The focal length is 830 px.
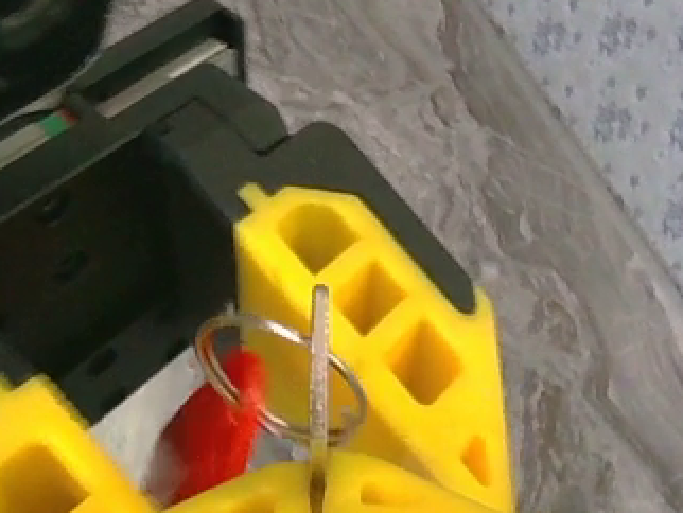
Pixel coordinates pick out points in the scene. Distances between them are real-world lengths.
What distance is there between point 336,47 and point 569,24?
0.24 meters

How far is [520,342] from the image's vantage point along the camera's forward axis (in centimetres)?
69.0

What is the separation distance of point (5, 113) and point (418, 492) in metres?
0.07

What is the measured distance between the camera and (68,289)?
0.14 m

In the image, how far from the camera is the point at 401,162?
74.3 centimetres

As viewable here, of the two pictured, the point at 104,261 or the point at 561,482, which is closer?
the point at 104,261

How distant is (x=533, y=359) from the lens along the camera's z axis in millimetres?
685

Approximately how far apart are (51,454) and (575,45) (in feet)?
2.68

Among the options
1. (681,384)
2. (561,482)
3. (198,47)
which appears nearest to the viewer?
(198,47)

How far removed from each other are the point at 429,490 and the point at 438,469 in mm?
35

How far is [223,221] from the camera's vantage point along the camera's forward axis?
0.13 metres

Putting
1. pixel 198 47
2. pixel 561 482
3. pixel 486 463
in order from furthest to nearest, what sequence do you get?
pixel 561 482, pixel 198 47, pixel 486 463

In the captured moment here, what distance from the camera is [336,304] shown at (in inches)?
4.83

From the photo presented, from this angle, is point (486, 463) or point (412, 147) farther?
point (412, 147)

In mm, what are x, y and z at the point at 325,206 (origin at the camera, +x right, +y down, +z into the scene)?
(-3, -8, 128)

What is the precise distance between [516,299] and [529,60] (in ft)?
1.02

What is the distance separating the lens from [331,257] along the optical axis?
13.3 centimetres

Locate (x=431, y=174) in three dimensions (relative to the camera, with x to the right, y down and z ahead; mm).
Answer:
(80, -74, 748)

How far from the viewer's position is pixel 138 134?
5.06 inches

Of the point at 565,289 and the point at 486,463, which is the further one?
the point at 565,289

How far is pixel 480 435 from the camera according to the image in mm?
122

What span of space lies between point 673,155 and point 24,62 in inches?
30.23

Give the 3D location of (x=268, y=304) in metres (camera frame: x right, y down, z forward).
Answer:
(-0.011, 0.007, 0.129)
